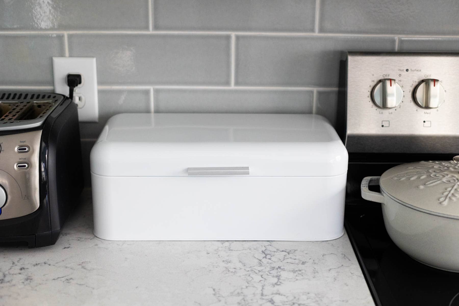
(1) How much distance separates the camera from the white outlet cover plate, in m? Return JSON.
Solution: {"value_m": 1.242}
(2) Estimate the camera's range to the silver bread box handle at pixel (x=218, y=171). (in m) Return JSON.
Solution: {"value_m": 1.037}
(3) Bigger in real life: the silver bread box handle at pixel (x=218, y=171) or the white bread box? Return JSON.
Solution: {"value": "white bread box"}
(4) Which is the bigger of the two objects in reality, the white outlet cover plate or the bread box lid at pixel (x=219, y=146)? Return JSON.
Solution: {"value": "bread box lid"}
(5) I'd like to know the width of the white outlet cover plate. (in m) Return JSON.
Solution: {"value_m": 0.081}
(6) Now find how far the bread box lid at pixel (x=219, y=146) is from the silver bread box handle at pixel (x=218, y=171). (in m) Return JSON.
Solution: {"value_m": 0.040}
